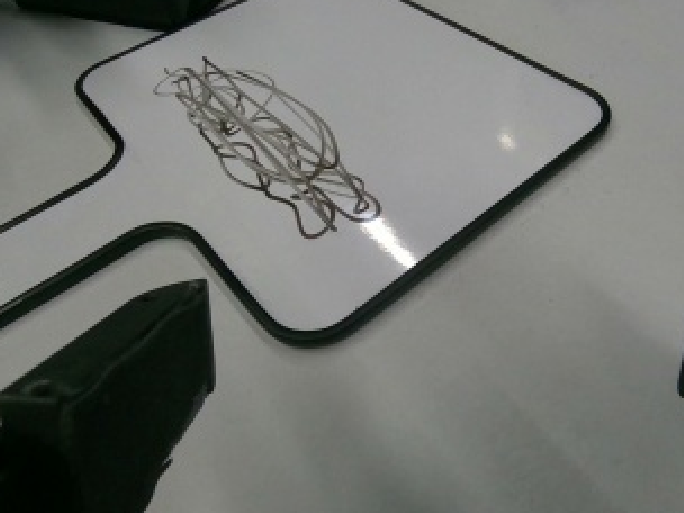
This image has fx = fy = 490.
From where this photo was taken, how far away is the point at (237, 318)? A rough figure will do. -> It's roughly 16 centimeters from the lens.
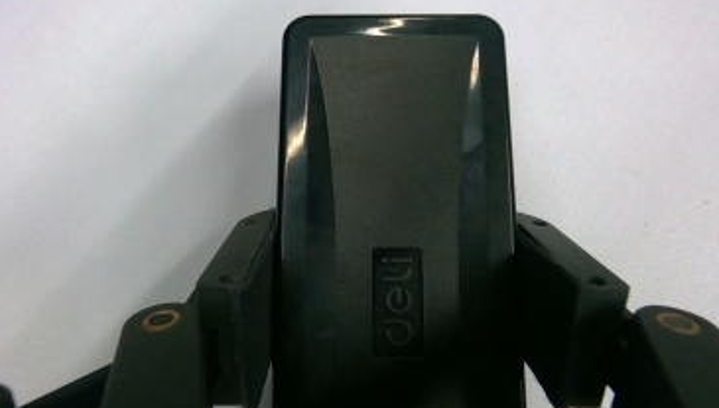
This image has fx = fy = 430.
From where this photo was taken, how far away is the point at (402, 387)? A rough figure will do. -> It's roughly 7 centimeters from the lens.
